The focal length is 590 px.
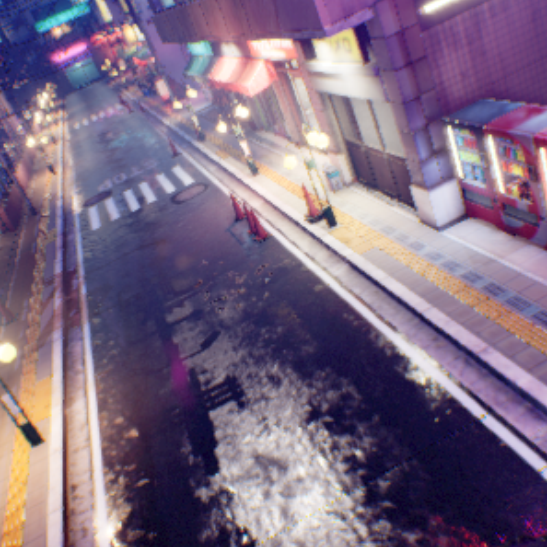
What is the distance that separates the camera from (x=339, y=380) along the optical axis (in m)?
9.30

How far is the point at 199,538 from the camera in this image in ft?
25.2

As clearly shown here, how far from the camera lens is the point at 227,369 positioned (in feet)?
34.8

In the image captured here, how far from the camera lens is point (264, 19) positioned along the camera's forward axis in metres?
12.0

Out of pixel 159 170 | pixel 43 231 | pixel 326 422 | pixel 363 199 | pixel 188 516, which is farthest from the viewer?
pixel 159 170

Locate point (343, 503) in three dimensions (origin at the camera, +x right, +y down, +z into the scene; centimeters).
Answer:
(82, 277, 740)

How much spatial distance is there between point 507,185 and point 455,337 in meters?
2.98

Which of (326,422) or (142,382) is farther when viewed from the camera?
(142,382)

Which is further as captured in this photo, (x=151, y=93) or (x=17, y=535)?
(x=151, y=93)

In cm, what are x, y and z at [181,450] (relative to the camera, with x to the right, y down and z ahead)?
(-145, 271, 921)

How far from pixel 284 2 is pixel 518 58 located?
4463mm

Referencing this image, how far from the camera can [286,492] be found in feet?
25.7

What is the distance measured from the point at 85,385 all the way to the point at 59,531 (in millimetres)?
3826

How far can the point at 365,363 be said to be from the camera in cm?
942

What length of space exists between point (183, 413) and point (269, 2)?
7.88 m

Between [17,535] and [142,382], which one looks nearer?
[17,535]

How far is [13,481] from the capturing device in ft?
31.7

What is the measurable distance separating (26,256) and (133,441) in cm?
1256

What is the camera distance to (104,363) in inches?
485

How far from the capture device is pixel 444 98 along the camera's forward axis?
10820 mm

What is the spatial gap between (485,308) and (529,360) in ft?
4.31

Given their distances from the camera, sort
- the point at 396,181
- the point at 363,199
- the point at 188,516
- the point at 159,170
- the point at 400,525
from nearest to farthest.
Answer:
the point at 400,525 → the point at 188,516 → the point at 396,181 → the point at 363,199 → the point at 159,170

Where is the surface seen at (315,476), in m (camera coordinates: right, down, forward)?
(0.52, 2.61, 7.89)
